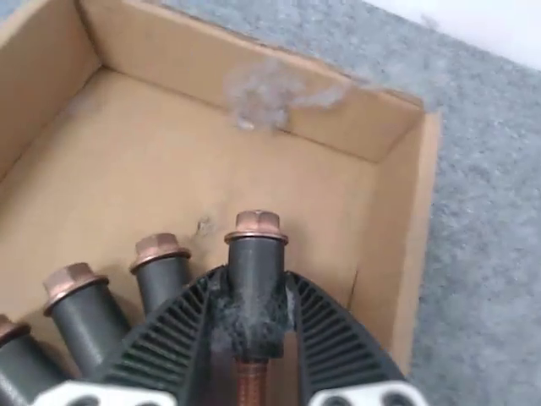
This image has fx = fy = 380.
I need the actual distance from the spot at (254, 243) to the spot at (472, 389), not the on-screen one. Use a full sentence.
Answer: The actual distance between the spot at (254, 243) and the spot at (472, 389) is close to 10.1 centimetres.
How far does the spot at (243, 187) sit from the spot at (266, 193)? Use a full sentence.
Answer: In the real scene, the spot at (266, 193) and the spot at (243, 187) are separated by 1.0 centimetres, point to point.
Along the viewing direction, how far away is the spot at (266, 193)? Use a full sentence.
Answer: Seen from the camera, the spot at (266, 193) lies at a depth of 16.2 centimetres.
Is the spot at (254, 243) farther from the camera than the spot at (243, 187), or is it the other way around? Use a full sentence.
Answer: When the spot at (254, 243) and the spot at (243, 187) are compared by camera distance, the farther is the spot at (243, 187).
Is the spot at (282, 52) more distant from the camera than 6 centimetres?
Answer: yep
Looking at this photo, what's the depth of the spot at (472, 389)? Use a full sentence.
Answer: The range from the camera to the spot at (472, 389) is 14.1 centimetres.
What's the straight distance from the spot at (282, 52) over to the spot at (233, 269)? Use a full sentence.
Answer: The spot at (233, 269) lies at a distance from the spot at (282, 52) of about 8.4 centimetres.
